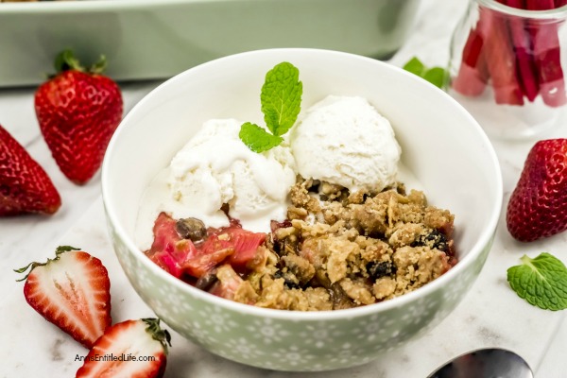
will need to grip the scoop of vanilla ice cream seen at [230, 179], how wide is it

4.4 centimeters

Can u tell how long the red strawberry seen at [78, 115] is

5.6 centimeters

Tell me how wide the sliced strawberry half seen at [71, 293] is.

2.8 centimeters

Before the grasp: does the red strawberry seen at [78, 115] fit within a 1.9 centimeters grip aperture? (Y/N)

N

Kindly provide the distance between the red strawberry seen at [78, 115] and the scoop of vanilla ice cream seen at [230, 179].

9.7 centimeters

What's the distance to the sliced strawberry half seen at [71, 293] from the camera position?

38.5 centimeters

